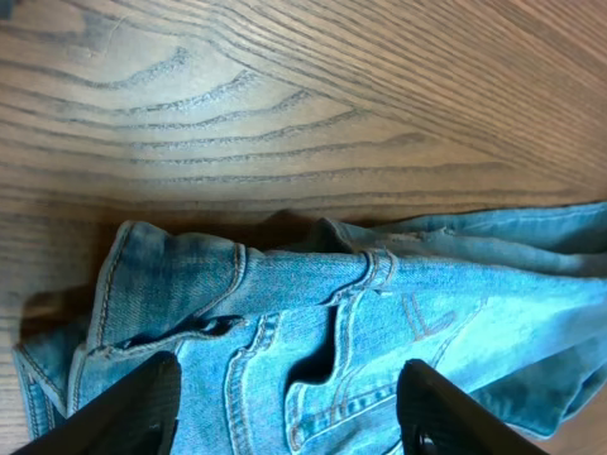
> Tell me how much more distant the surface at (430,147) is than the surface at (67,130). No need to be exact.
Around 10cm deeper.
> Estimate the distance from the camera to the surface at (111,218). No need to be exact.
Maybe 18cm.
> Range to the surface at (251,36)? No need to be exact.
Approximately 19cm.
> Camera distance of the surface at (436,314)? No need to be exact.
Its depth is about 27cm.
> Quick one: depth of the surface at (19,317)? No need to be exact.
That's 17cm.
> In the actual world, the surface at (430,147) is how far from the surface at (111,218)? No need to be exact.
It's about 19cm.
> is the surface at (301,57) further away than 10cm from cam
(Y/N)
Y
